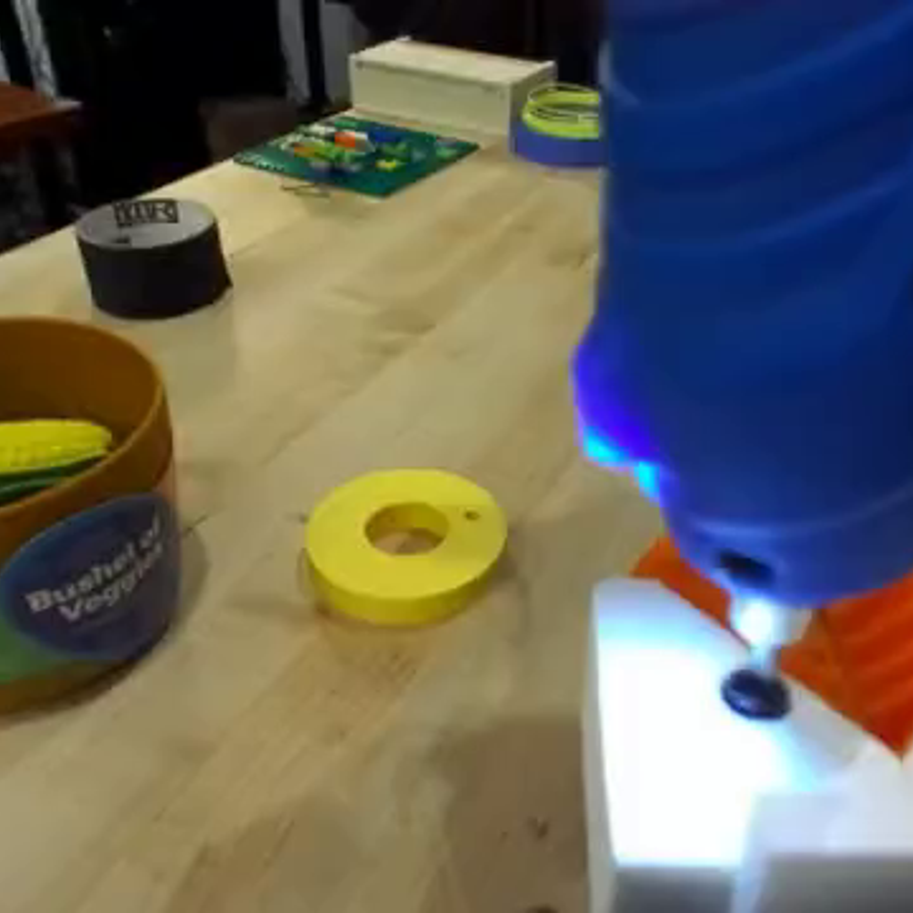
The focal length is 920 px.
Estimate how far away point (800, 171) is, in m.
0.075
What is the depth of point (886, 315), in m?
0.079
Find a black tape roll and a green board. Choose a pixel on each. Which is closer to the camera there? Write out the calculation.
Black tape roll: pixel (148, 239), depth ≈ 58.5 cm
Green board: pixel (414, 153), depth ≈ 84.8 cm
Compare the depths: 58.5 < 84.8
Answer: black tape roll
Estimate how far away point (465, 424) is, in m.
0.509
